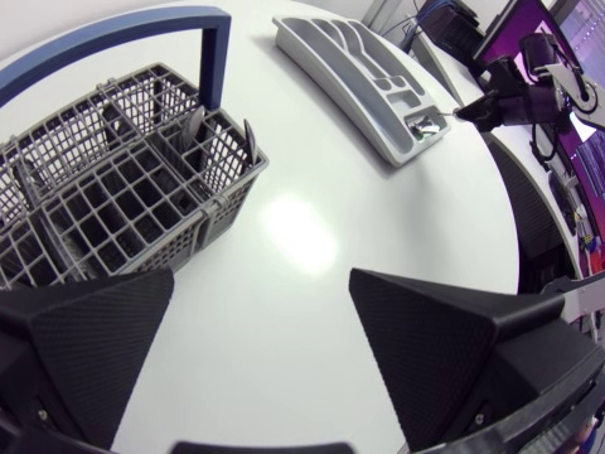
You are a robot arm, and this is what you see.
**Question:** Calculate the distance from the surface at (463, 270) to the grey basket at (122, 216). Answer in centimeters.
**Answer:** 49.3cm

**Question:** Estimate how far from the lens the blue handle at (49, 53) is. Answer in centimeters.
**Answer:** 6.5cm

**Question:** As seen in the photo, which lies farther from the camera: the surface at (25, 278) or the surface at (156, 53)?
**Answer:** the surface at (156, 53)

